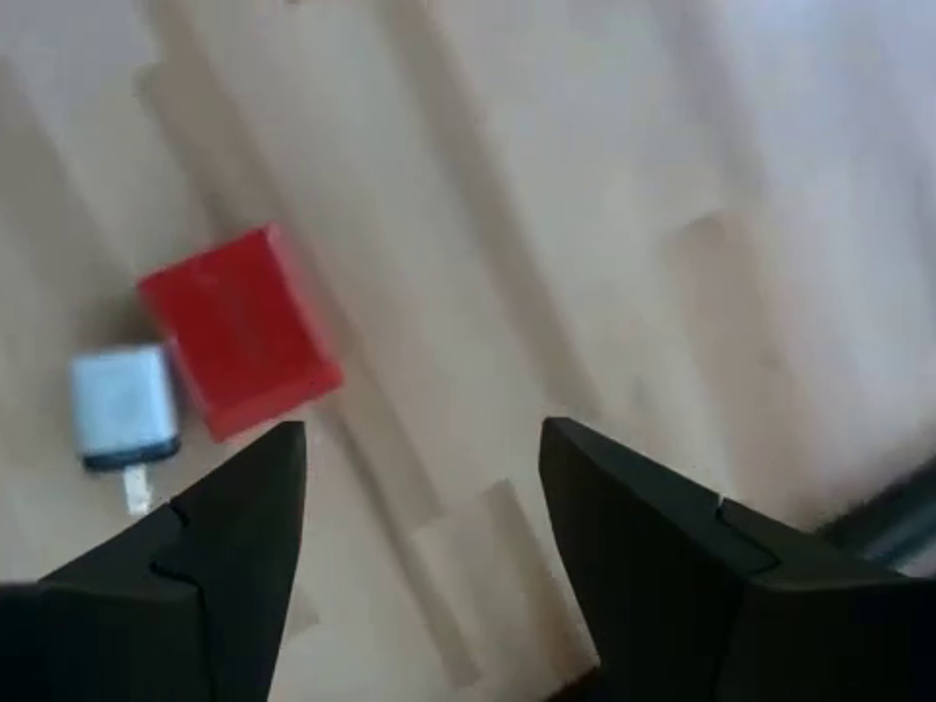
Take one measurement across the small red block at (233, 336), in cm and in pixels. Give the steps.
Actual size ≈ 4.6 cm
Edges: (178, 365), (313, 296)
Size in pixels = √((313 − 178)² + (365 − 296)²) = 152 px
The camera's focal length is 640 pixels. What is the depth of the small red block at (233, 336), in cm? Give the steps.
Distance = focal length × actual size / size in pixels = 640 × 4.6 / 152 = 19.4 cm
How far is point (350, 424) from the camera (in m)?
0.227
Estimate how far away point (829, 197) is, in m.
0.254
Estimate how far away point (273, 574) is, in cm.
8.6
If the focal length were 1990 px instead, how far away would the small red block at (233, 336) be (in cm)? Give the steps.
Distance = focal length × actual size / size in pixels = 1990 × 4.6 / 152 = 60.2 cm
